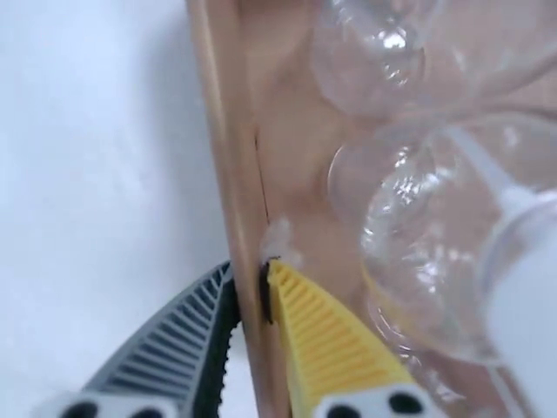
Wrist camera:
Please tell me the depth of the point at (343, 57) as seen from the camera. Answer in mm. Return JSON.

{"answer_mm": 137}

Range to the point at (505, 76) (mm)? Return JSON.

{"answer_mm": 139}

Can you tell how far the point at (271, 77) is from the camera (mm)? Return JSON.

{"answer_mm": 138}

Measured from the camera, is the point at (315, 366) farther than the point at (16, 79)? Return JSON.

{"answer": false}

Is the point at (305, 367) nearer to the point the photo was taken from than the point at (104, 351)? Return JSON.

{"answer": true}

